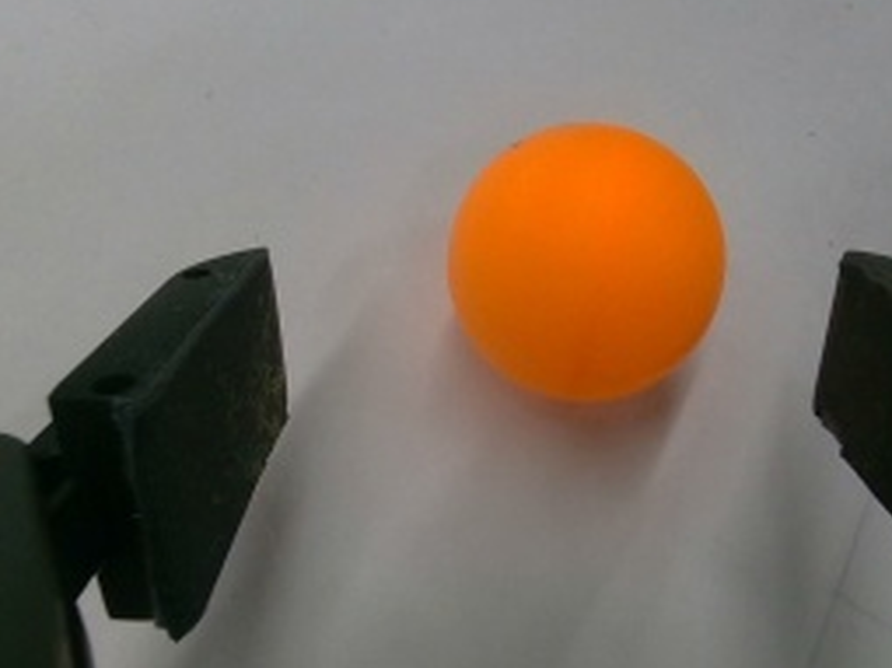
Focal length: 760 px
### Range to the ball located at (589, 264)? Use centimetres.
9.5 centimetres

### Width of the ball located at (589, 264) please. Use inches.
1.5 inches

